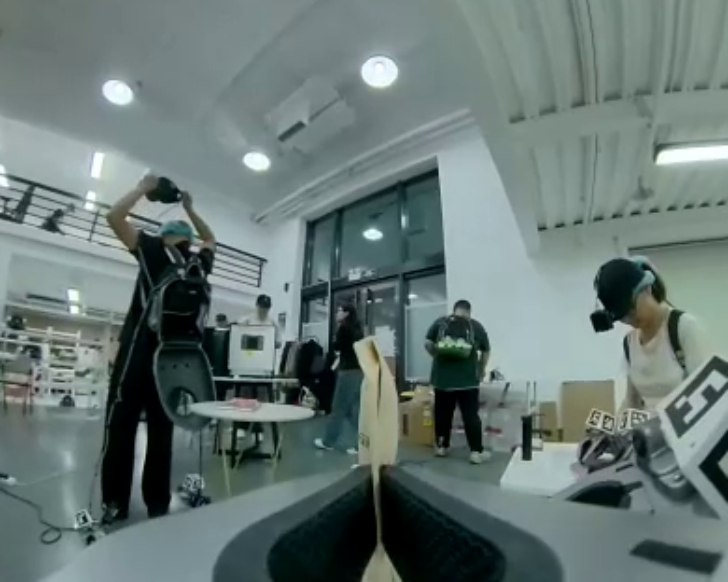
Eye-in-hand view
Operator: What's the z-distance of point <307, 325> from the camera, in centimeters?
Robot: 574.8
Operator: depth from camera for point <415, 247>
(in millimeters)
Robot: 4785
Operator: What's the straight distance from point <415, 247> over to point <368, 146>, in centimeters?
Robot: 214.4
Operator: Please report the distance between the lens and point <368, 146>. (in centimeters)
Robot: 508.5
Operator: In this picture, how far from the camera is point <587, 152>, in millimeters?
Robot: 1902
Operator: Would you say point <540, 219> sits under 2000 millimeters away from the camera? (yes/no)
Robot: No.
